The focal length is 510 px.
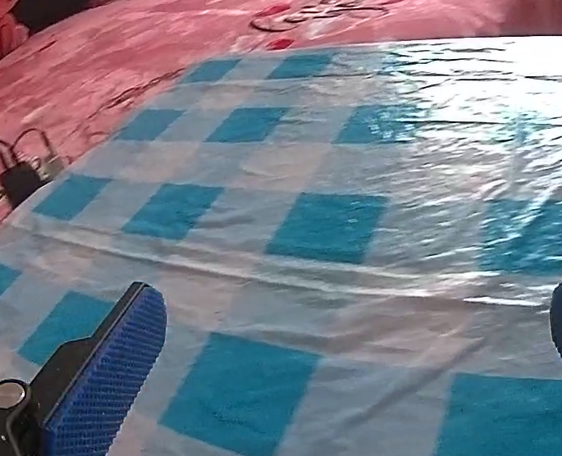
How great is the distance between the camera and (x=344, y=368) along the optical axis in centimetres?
20.6

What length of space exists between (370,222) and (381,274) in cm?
4.1

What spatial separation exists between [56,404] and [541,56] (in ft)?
1.41

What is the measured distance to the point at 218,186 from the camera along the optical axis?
34.3cm

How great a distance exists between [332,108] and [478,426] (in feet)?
0.93

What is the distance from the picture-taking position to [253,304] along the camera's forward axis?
24.9cm

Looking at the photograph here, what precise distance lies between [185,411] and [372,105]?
0.876 ft

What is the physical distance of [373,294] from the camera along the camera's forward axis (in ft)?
0.76

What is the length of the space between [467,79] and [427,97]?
42 mm

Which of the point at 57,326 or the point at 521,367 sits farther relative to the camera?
the point at 57,326

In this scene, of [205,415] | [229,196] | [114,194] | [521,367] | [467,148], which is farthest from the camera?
[114,194]

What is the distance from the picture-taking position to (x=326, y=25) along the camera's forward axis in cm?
83.5

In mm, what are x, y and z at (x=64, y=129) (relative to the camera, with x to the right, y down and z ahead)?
(-382, -155, 815)

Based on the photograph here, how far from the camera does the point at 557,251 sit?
0.21 meters

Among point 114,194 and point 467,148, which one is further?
point 114,194

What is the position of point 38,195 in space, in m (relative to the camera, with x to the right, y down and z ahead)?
(-0.213, -0.021, 0.406)

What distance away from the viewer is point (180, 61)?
0.91 metres

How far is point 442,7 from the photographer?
2.547 feet

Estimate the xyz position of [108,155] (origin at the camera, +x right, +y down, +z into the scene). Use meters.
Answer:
(-0.155, -0.060, 0.430)

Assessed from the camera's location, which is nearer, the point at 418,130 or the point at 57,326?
the point at 57,326

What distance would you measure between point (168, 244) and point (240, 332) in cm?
9.3

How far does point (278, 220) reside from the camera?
298 mm

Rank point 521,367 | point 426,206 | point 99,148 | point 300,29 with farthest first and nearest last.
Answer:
point 300,29 → point 99,148 → point 426,206 → point 521,367
